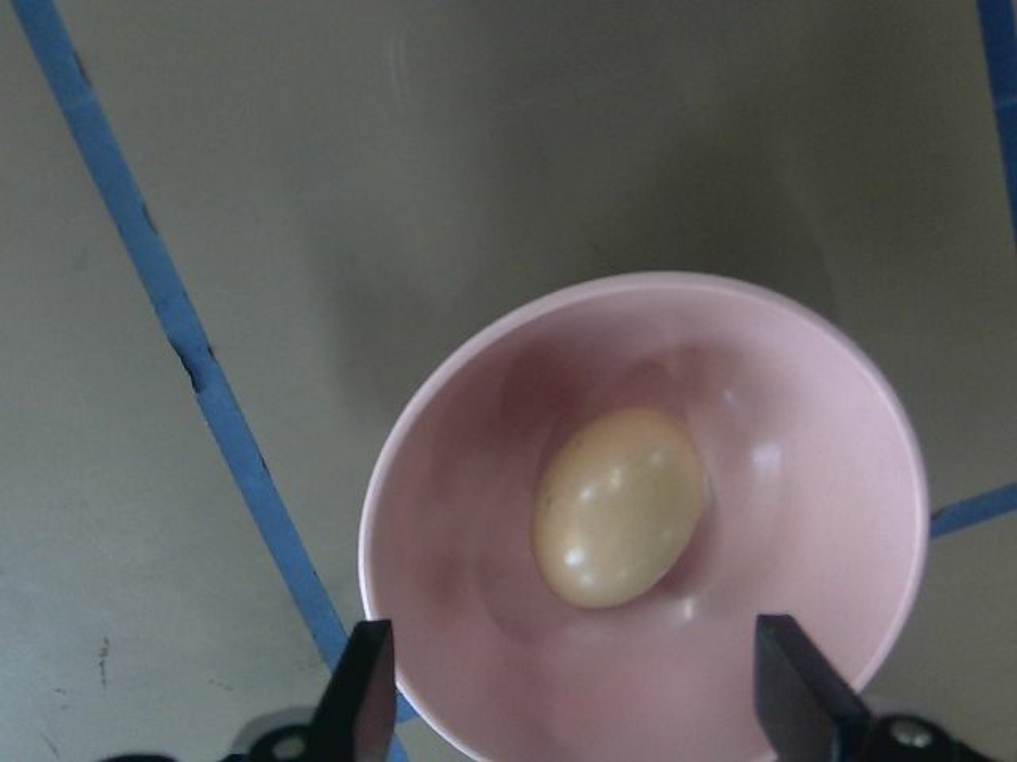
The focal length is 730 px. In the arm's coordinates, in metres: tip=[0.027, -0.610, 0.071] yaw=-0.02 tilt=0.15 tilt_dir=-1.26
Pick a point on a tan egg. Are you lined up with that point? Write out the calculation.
Tan egg: pixel (623, 491)
Where the gripper would land: (550, 555)
Error right in the image ≈ 0.020 m
Error up in the image ≈ 0.019 m
Image right, in the arm's axes = (cos(yaw), sin(yaw)) = (cos(-0.02), sin(-0.02)) = (1.000, -0.020)
Image up, in the arm's axes = (-sin(yaw), cos(yaw)) = (0.020, 1.000)
Move = error right · image right + error up · image up = 0.020 · (1.000, -0.020) + 0.019 · (0.020, 1.000) = (0.020, 0.019) m
New position = tip + move = (0.027, -0.610) + (0.020, 0.019) = (0.047, -0.591) m
Length of the move = √(0.020² + 0.019²) = 0.028 m
Lined up (within 0.02 m)? 0.028 ≥ 0.02, so no
